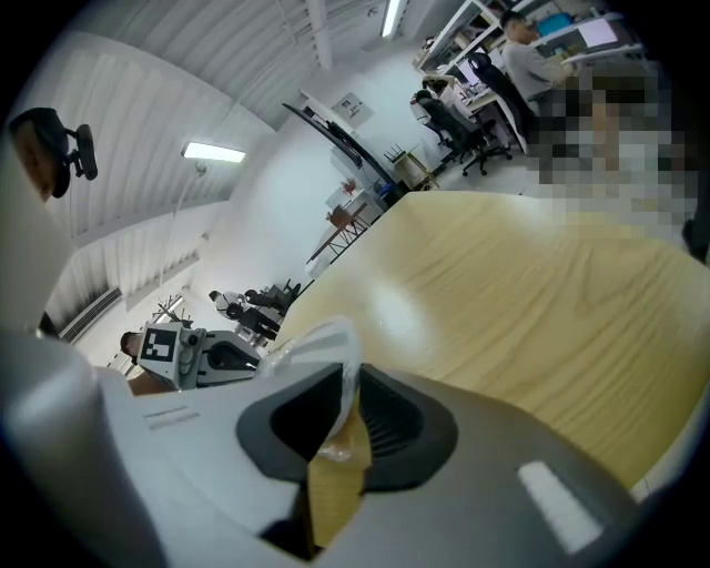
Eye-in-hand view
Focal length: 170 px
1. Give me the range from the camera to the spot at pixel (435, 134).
Approximately 7.9 feet.
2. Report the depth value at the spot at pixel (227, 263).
Depth: 11.8 feet.
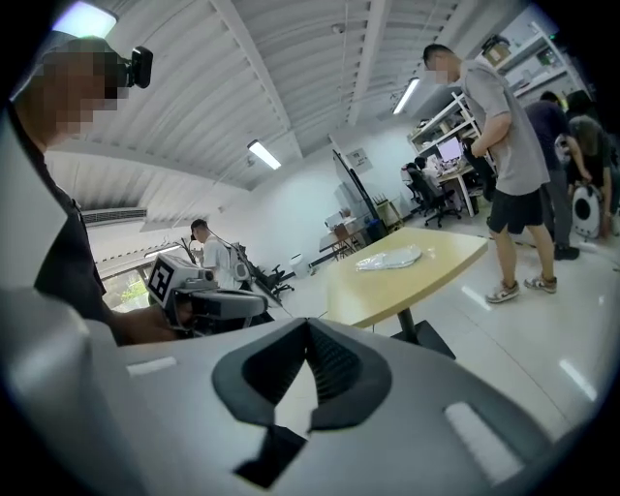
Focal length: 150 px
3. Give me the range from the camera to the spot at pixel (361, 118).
Approximately 10.1 feet.
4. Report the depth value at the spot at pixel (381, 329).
Depth: 3.6 feet.
